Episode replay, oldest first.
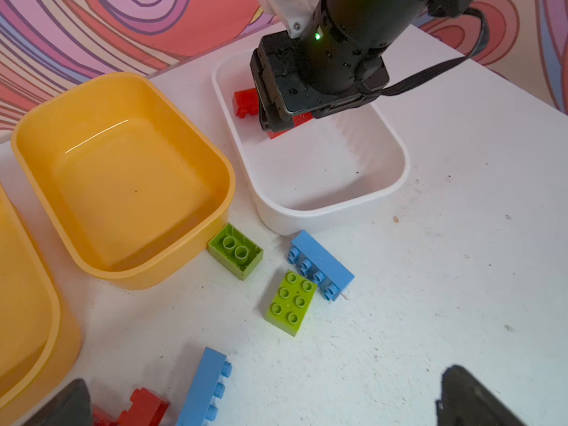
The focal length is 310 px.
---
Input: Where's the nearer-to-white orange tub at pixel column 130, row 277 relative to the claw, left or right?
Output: Left
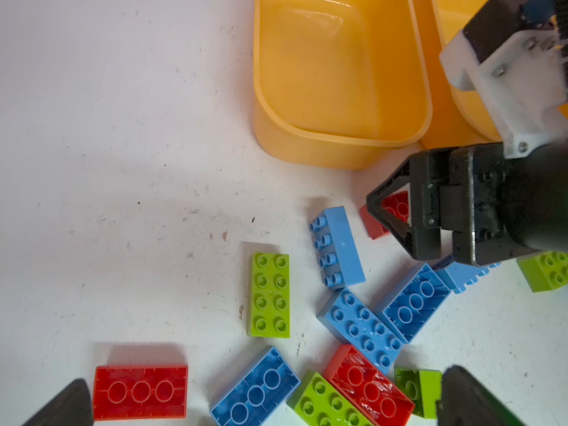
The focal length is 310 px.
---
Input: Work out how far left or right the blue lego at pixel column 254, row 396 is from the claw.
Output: Right 1.2 cm
